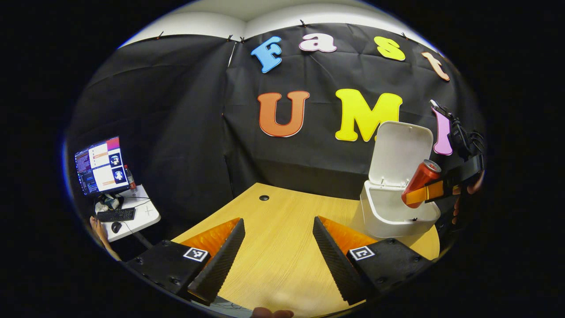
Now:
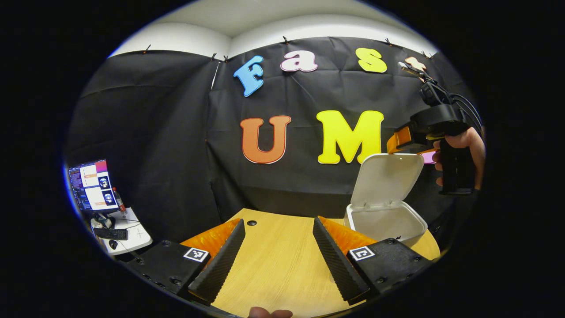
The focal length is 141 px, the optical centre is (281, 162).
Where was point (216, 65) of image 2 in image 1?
[232, 45]
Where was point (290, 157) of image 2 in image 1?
[307, 132]
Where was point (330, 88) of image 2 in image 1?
[350, 69]
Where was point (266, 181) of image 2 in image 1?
[282, 156]
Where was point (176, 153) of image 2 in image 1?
[191, 127]
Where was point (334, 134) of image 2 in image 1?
[353, 112]
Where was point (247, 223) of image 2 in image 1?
[259, 198]
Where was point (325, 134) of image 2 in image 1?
[343, 111]
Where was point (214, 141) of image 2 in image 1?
[230, 115]
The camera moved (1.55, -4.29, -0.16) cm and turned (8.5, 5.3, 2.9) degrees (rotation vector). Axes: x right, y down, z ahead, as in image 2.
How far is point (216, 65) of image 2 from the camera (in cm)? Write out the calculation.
In image 1: (232, 45)
Lens distortion: too large to triangulate
Depth by eye ≈ 71.2 cm
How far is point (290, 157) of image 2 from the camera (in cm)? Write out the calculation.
In image 1: (307, 132)
Lens distortion: small
Corrected for the turn = (307, 132) rotated by (-8.5, -5.3, -2.9) degrees = (292, 153)
Disparity in y = 153 - 157 = -4 px, too small to triangulate
Depth by eye ≈ 72.0 cm
